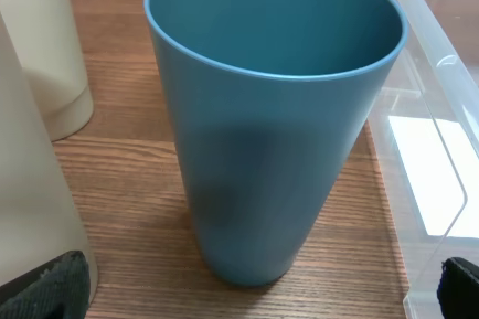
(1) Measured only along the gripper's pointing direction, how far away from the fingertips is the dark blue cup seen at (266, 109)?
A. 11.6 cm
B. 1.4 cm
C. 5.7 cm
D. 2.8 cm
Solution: D. 2.8 cm
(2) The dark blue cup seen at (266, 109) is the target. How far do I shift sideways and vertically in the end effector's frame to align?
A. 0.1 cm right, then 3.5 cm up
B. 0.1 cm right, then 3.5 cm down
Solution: A. 0.1 cm right, then 3.5 cm up
